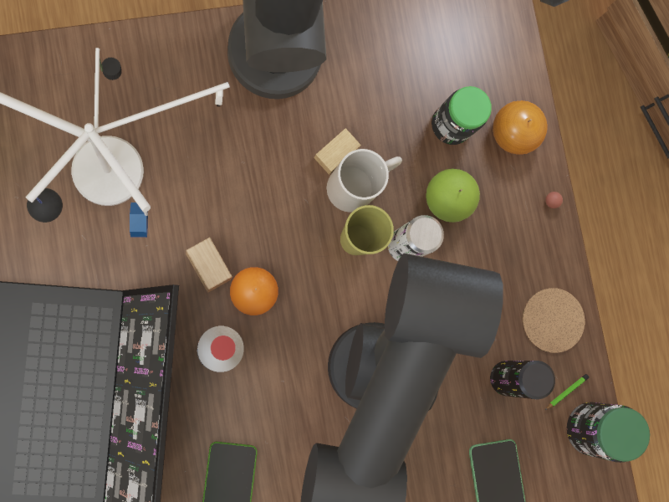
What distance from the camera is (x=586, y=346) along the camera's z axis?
1.453m

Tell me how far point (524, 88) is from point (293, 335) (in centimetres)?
53.1

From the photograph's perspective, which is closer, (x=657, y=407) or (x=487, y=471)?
(x=487, y=471)

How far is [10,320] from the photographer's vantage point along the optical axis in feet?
4.331

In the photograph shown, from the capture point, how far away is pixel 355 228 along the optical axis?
4.647 feet

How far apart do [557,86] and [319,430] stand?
133.1 cm

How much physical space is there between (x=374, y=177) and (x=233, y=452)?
0.447 m

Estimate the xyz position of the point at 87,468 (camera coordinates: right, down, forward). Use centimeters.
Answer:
(-34.3, 30.1, 131.2)

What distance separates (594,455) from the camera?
1370 mm

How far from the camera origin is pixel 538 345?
143.8cm

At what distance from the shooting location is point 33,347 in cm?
131.9

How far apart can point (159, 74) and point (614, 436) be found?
2.747 ft

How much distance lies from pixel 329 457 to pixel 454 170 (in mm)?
503

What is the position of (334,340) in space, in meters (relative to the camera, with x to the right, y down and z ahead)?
(0.001, 0.133, 1.396)

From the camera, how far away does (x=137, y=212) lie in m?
1.169

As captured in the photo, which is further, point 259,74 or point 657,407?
point 657,407

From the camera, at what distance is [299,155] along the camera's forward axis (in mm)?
1421

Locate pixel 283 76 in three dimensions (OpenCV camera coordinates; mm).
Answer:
(-76, -257, 1395)

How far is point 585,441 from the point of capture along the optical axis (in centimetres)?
136.2

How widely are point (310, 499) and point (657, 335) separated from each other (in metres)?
1.506
